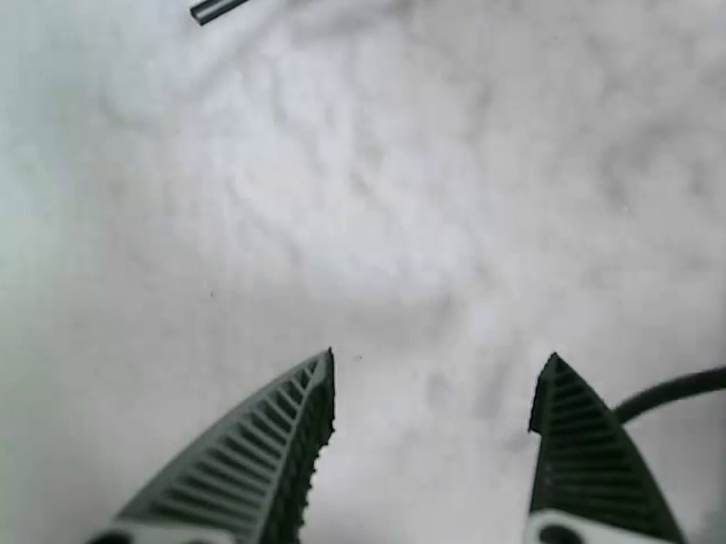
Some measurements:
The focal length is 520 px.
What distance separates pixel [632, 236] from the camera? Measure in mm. 143mm
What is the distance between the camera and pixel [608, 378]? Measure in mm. 146mm
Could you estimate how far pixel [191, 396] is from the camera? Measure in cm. 16.3cm
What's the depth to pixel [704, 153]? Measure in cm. 14.0cm
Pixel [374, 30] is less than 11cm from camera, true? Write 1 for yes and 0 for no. 0
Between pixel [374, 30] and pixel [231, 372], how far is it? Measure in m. 0.110m
